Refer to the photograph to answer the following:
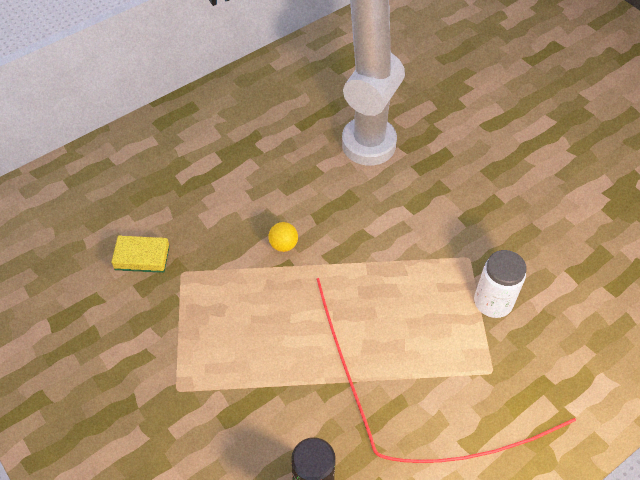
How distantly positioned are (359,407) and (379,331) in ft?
0.50

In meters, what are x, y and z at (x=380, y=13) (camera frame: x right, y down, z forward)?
(0.105, -0.392, 1.357)

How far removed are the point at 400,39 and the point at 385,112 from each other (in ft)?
1.25

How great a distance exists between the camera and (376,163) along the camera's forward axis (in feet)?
5.36

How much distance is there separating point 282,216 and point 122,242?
31.4 centimetres

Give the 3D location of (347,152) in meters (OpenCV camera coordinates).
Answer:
(0.057, -0.183, 1.638)

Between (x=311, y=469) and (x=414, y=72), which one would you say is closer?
(x=311, y=469)

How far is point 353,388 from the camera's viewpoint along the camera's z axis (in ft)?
4.44

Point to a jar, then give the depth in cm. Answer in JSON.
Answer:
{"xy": [500, 283], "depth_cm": 134.3}

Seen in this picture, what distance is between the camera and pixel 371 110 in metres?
1.51

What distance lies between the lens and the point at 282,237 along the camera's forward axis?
1475mm

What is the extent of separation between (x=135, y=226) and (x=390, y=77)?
1.889ft

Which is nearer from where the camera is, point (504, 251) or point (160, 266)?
point (504, 251)

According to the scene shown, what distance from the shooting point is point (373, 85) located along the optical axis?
4.785 ft

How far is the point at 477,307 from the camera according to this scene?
1.44 metres

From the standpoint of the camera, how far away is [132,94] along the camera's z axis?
5.539 feet

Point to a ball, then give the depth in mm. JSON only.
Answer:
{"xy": [283, 236], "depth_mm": 1475}

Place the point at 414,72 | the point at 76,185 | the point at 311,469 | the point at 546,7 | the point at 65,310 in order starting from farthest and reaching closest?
the point at 546,7 > the point at 414,72 > the point at 76,185 > the point at 65,310 > the point at 311,469

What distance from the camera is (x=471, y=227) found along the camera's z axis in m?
1.55
